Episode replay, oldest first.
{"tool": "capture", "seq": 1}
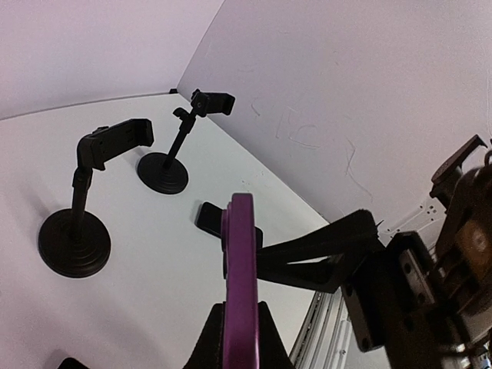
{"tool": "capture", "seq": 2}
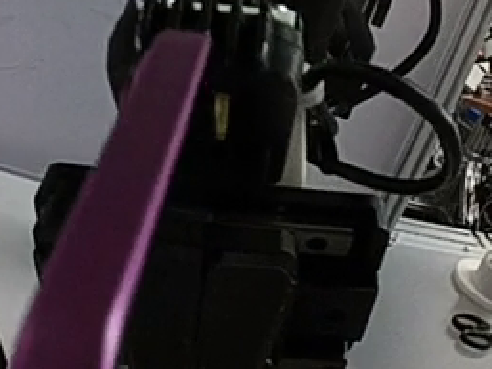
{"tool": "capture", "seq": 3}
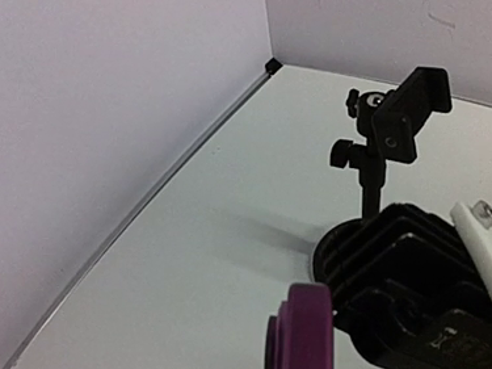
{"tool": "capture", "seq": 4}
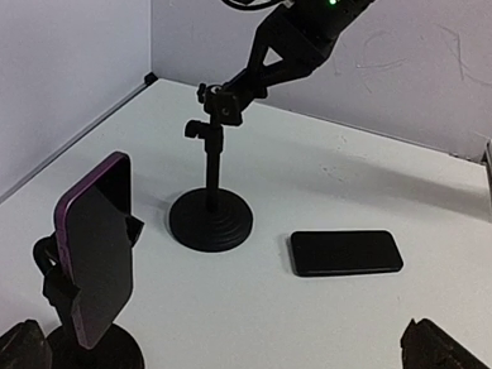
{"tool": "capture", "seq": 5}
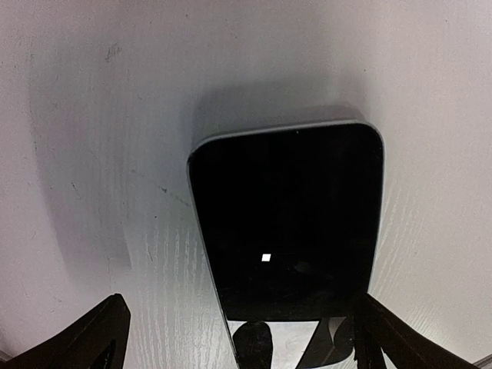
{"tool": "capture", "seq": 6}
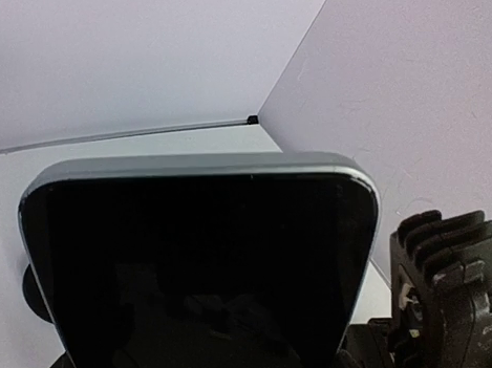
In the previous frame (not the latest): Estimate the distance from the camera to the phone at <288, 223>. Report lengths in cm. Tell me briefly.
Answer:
Depth: 9.5 centimetres.
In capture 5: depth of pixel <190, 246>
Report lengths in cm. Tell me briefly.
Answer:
10.5 centimetres, roughly.
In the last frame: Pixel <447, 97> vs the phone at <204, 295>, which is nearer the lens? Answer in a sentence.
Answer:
The phone at <204, 295> is nearer.
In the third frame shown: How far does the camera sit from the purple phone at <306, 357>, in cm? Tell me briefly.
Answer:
Somewhere near 6.0 centimetres.
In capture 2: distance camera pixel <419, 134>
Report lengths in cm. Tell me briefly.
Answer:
Depth: 89.3 centimetres.
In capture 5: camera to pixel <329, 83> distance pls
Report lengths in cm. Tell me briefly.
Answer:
Around 8.6 centimetres.
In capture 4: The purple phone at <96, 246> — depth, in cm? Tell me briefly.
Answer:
26.0 centimetres.
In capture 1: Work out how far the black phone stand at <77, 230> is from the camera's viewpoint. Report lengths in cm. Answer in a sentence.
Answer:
It's roughly 30.4 centimetres from the lens.
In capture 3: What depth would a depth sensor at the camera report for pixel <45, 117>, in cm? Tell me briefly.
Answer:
Maybe 44.1 centimetres.
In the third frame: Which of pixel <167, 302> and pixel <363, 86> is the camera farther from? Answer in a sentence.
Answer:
Pixel <363, 86>, it's more distant.
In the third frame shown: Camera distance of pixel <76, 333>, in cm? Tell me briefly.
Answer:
Looks like 44.3 centimetres.
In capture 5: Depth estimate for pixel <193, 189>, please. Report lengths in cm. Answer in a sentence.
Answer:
Pixel <193, 189> sits about 9.0 centimetres away.
